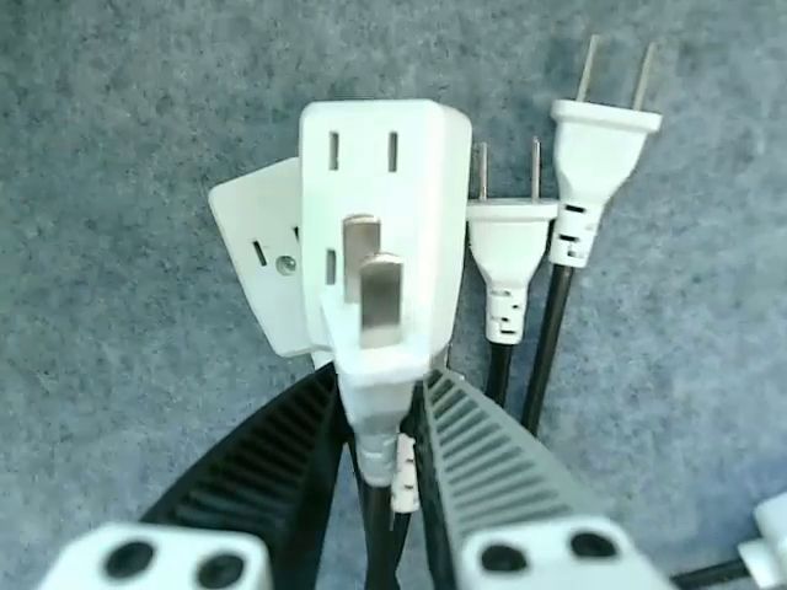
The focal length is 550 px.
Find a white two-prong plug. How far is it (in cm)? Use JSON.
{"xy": [599, 140], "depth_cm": 12.9}
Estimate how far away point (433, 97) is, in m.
0.145
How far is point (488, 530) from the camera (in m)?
0.079
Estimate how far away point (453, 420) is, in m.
0.105
